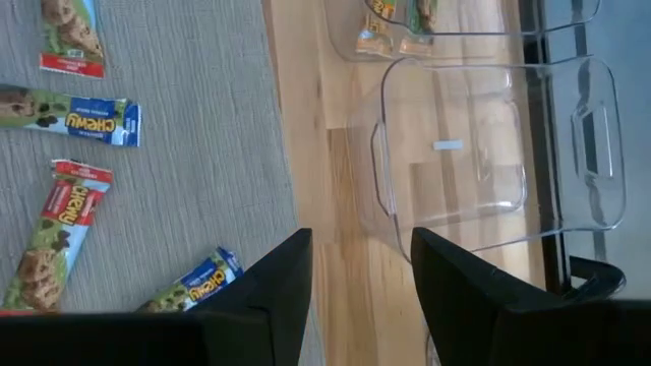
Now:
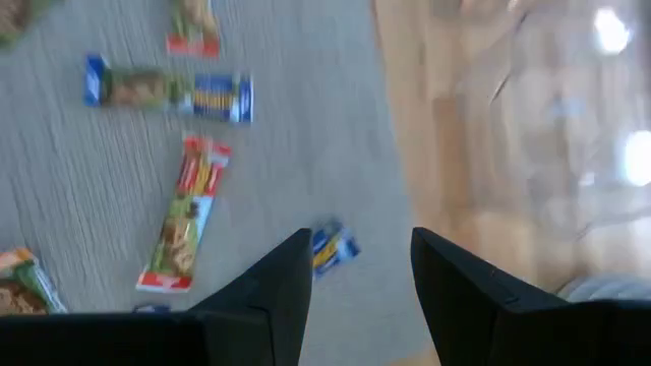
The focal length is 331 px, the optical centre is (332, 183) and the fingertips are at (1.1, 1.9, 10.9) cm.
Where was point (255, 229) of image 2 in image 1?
[135, 259]
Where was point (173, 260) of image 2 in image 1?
[33, 295]
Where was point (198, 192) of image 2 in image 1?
[70, 220]
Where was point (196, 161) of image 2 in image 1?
[69, 187]
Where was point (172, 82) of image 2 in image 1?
[43, 103]
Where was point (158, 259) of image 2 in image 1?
[13, 295]
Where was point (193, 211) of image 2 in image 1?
[62, 241]
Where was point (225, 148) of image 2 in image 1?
[105, 174]
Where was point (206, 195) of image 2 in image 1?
[79, 223]
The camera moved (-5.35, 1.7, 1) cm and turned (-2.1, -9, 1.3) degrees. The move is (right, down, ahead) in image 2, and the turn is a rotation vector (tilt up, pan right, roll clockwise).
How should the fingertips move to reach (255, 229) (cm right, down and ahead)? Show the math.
In image 1: (135, 259)
Lens distortion: small
With the camera's turn undone = (135, 259) rotated by (2.1, 9, -1.3) degrees = (202, 245)
Parallax in x = 202 - 255 = -53 px
Pixels from centre = 202 - 332 = -130 px
Depth = (focal length × move right - pixels from centre × move ahead) / parallax = (331 × (-5.35) - (-130) × 1) / (-53) = (-1770.85 - (-130)) / (-53) = -1640.85 / (-53) = 31.0 cm
Right of the camera = (x - centre x) × depth / focal length = (255 - 332) × 31.0 / 331 = -7.2 cm
Down from the camera = (y - centre y) × depth / focal length = (229 - 183) × 31.0 / 331 = 4.3 cm
From the fingertips = (right, down, depth) - fingertips = (-7.2, 4.3, 31.0) - (1.1, 1.9, 10.9) = (-8.3, 2.4, 20.1) cm
Would the fingertips close on that exact spot? no
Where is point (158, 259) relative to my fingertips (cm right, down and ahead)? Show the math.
In image 1: (13, 295)
Lens distortion: small
With the camera's turn undone = (13, 295) rotated by (2.1, 9, -1.3) degrees = (105, 275)
Parallax in x = 105 - 158 = -53 px
Pixels from centre = 105 - 332 = -227 px
Depth = (focal length × move right - pixels from centre × move ahead) / parallax = (331 × (-5.35) - (-227) × 1) / (-53) = (-1770.85 - (-227)) / (-53) = -1543.85 / (-53) = 29.1 cm
Right of the camera ≈ -15.5 cm
Down from the camera ≈ 6.7 cm
From the fingertips = (right, down, depth) - fingertips = (-15.5, 6.7, 29.1) - (1.1, 1.9, 10.9) = (-16.6, 4.8, 18.2) cm
Would the fingertips close on that exact spot? no
